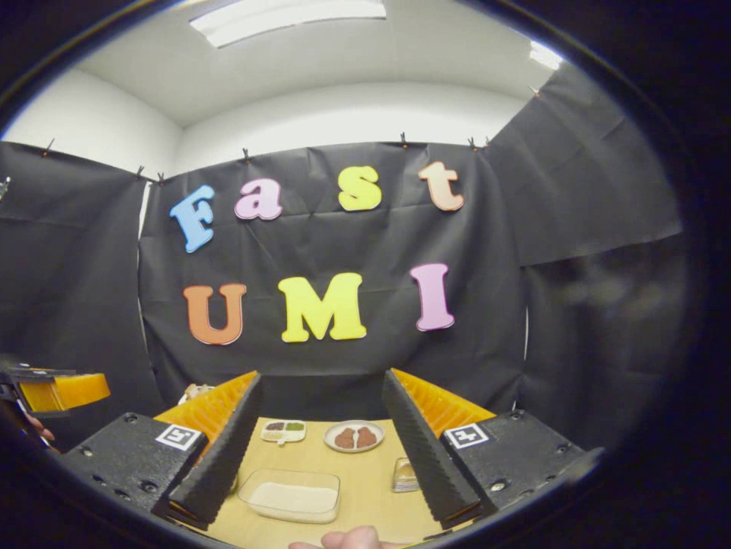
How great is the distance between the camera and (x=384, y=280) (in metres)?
1.062

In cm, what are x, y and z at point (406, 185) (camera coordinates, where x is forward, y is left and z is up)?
(116.3, -22.2, 50.7)

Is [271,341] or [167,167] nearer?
[271,341]

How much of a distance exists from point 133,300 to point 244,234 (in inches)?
25.83

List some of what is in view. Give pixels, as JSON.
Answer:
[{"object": "rice container", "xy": [292, 496]}, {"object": "glass", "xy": [403, 474]}]

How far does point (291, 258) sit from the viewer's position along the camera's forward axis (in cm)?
102.4

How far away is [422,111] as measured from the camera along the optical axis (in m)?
1.403

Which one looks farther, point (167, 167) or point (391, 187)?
point (167, 167)

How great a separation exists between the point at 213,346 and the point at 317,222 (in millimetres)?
805

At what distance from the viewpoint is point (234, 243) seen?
39.09 inches

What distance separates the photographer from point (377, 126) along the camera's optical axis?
1.341 m

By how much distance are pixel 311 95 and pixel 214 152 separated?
937mm

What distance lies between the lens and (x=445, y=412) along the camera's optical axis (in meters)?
0.096

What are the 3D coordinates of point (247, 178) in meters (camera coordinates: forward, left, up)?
(1.066, 0.589, 0.577)

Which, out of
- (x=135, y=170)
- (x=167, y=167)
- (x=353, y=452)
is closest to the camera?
(x=353, y=452)

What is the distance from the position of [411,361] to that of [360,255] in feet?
1.880

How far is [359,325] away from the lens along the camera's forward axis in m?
1.017

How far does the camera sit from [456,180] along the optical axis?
1.176 m
